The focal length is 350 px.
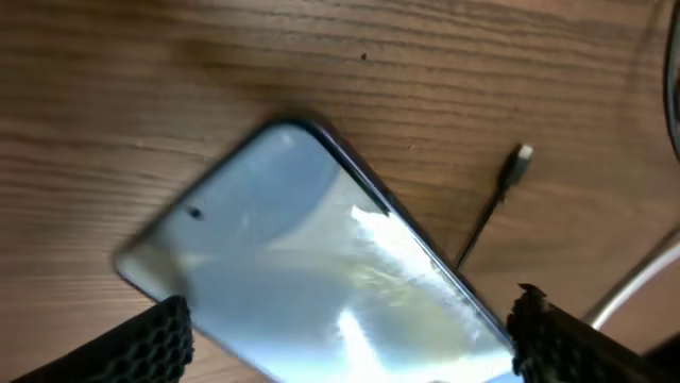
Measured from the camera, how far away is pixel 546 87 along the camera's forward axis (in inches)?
7.98

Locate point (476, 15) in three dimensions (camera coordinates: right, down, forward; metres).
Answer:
(0.065, -0.085, 0.164)

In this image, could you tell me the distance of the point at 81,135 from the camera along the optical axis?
0.461 ft

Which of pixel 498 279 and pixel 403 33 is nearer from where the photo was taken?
pixel 403 33

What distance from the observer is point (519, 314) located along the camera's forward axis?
0.094 metres

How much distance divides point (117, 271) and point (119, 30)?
123mm

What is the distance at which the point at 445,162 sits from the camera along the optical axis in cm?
21.0

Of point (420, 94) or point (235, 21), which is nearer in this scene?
point (235, 21)

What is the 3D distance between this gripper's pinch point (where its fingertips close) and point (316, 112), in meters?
0.102

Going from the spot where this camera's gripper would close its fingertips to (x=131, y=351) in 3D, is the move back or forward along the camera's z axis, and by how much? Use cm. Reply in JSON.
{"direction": "back", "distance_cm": 2.5}

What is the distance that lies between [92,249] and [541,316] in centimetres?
19.4

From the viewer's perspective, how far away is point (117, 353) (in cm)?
6.6

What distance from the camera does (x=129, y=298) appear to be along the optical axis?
19.4cm

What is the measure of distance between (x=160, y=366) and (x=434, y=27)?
0.167 meters

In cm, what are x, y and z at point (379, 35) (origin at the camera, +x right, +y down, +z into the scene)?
(1.8, -7.1, 15.6)

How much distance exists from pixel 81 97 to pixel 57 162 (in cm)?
3.2

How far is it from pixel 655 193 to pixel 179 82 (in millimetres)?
393

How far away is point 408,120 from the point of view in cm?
18.6

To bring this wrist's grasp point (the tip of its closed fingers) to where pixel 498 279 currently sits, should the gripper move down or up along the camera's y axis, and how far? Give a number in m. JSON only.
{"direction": "down", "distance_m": 0.044}

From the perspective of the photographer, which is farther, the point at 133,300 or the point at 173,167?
the point at 133,300

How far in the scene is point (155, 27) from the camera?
0.420ft

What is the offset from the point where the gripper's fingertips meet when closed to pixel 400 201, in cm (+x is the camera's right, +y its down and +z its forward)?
(3.8, -2.8, 12.1)

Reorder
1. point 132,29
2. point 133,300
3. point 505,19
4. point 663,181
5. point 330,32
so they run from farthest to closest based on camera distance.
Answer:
point 663,181 > point 133,300 > point 505,19 > point 330,32 > point 132,29

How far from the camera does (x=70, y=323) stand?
19.3 cm

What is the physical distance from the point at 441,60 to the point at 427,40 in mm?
13

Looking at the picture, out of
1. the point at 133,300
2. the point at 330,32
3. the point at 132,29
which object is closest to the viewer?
the point at 132,29

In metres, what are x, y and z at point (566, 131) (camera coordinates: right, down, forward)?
(0.151, -0.041, 0.229)
